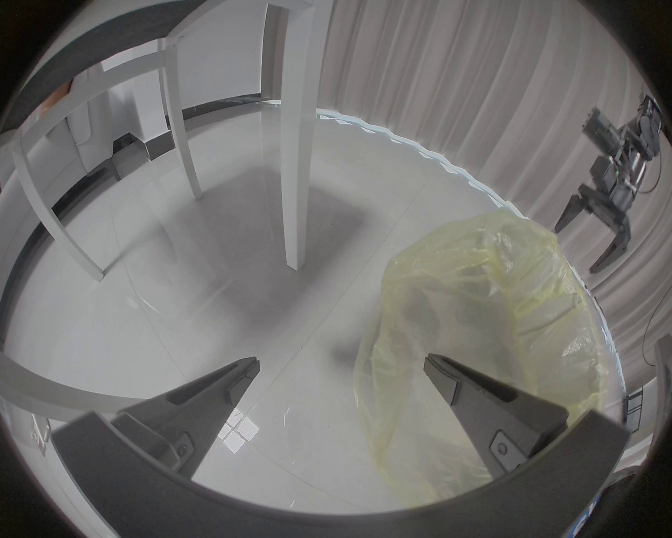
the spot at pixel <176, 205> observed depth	38.3 cm.
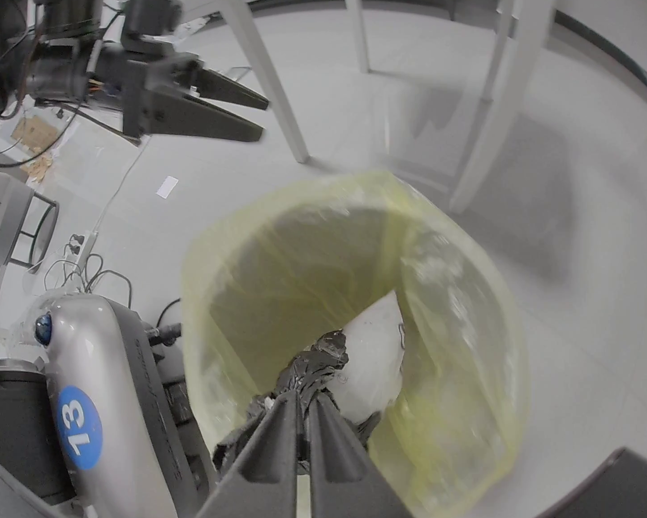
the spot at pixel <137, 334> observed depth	23.7 cm.
